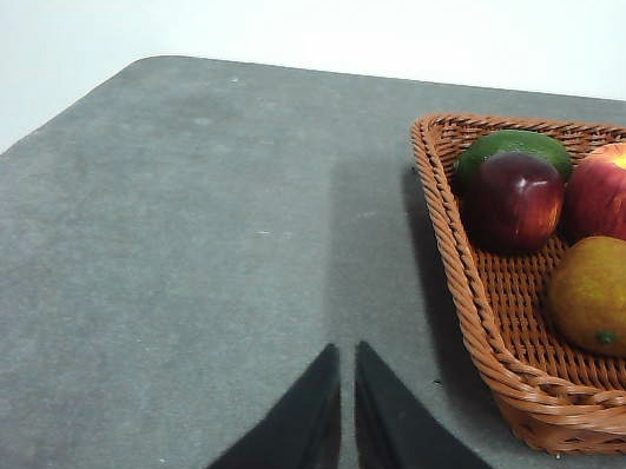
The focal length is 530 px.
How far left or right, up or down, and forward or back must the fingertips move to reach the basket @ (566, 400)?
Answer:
Travel 7.9 cm right, 5.7 cm down and 5.8 cm forward.
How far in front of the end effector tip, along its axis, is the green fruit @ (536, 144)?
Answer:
28.2 cm along the approach axis.
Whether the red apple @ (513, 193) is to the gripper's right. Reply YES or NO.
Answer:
YES.
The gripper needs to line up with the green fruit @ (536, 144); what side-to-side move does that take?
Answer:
That's 13.6 cm right.
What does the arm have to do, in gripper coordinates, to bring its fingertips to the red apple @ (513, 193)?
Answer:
The fingertips will meet the red apple @ (513, 193) after a gripper-frame move of 10.2 cm right, 2.5 cm down and 21.7 cm forward.
